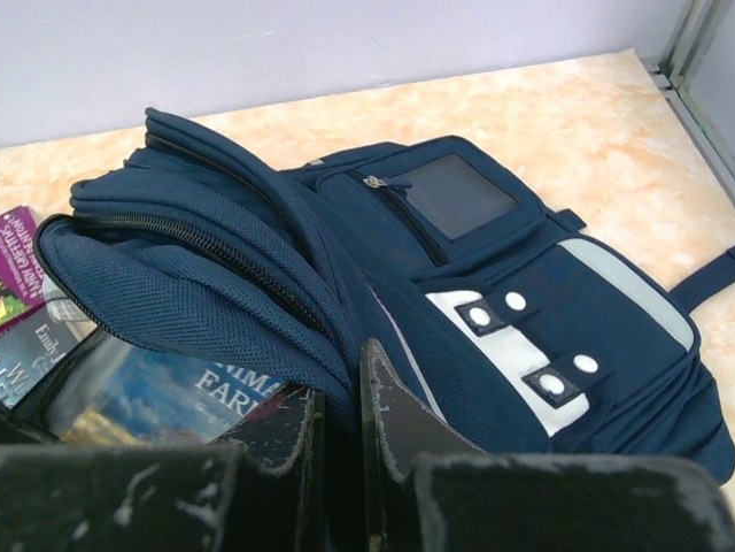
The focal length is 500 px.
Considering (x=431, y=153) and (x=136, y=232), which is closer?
(x=136, y=232)

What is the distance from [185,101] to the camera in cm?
59.2

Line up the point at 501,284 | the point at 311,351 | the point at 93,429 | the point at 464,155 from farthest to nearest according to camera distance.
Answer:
the point at 464,155 > the point at 501,284 > the point at 93,429 > the point at 311,351

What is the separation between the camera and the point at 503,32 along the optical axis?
1.820 ft

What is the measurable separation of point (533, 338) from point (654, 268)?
159 millimetres

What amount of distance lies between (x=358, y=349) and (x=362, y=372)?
18mm

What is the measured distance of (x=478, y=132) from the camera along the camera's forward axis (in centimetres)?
53.6

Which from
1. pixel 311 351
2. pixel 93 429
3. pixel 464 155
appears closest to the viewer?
pixel 311 351

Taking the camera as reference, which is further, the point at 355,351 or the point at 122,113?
the point at 122,113

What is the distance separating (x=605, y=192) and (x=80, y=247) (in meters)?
0.467

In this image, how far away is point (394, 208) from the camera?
424 mm

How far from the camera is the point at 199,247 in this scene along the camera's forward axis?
12.7 centimetres

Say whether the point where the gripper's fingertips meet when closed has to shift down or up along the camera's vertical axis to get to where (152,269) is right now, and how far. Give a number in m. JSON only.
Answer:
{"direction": "up", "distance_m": 0.023}

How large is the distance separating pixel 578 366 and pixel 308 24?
433 millimetres

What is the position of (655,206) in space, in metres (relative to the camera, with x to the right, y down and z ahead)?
(0.266, -0.064, 0.459)

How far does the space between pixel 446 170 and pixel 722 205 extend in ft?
0.831

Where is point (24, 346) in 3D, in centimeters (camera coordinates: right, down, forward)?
(-30.1, 6.2, 42.8)

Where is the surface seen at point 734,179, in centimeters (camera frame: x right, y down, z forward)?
(37.2, -9.7, 50.2)

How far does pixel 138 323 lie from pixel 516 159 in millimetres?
465

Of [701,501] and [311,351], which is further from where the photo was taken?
[311,351]

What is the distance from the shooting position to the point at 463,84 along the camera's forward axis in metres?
0.581

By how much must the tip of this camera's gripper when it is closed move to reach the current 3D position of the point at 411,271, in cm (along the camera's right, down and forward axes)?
(3.9, -2.5, 23.3)

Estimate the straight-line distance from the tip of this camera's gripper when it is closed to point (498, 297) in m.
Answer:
0.245

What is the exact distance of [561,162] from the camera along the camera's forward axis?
501 mm

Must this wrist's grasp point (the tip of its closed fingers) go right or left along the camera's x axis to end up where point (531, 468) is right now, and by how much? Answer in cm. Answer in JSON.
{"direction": "right", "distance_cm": 1.7}

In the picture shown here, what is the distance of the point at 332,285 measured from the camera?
137 millimetres

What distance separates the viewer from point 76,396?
0.314 meters
